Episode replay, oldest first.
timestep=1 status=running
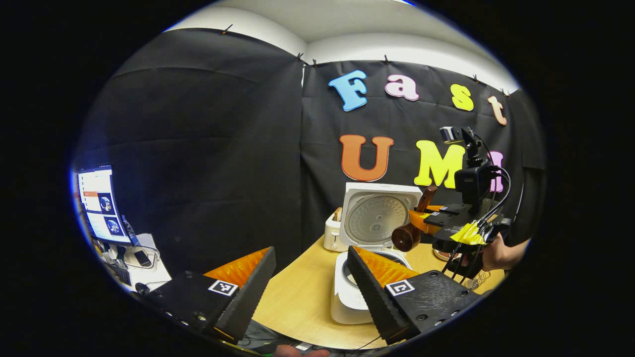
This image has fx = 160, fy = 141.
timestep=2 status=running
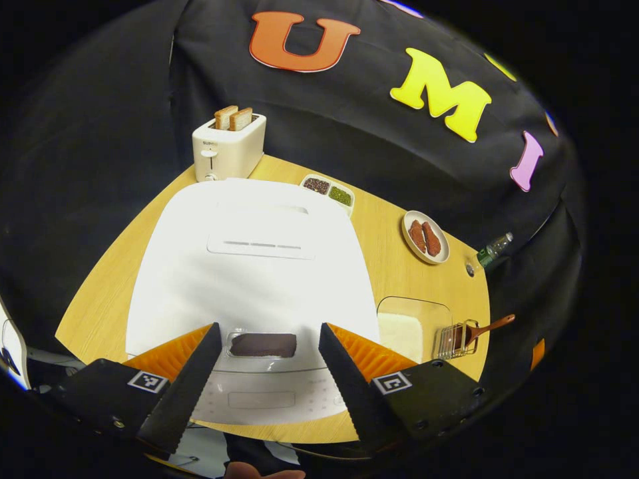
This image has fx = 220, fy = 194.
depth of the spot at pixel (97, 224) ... 43 centimetres
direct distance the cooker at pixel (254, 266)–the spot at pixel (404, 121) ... 65 centimetres
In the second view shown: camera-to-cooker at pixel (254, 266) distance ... 19 centimetres
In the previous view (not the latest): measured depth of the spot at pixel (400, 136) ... 78 centimetres
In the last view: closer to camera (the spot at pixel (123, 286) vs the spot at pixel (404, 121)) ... The spot at pixel (123, 286)
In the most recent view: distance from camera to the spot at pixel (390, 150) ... 62 centimetres
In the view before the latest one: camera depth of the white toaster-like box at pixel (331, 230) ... 64 centimetres
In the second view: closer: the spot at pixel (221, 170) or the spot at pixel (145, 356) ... The spot at pixel (145, 356)
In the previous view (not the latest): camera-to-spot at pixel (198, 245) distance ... 51 centimetres
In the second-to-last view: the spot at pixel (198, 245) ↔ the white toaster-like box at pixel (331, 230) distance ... 62 centimetres
